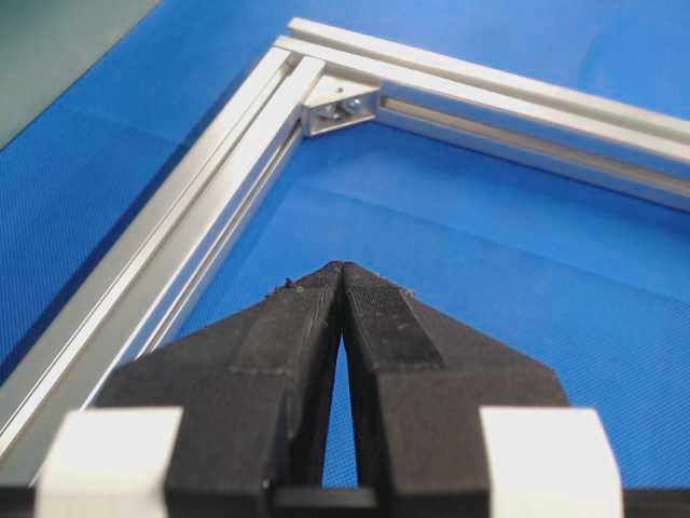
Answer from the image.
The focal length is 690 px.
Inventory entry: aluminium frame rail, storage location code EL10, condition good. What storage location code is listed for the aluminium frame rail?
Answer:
The storage location code is EL10.
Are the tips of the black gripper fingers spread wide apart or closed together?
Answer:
Closed together
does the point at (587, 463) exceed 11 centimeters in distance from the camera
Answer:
No
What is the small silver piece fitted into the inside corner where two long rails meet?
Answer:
A corner bracket
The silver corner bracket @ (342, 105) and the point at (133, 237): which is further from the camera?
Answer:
The silver corner bracket @ (342, 105)
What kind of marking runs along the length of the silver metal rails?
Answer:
Long straight grooves
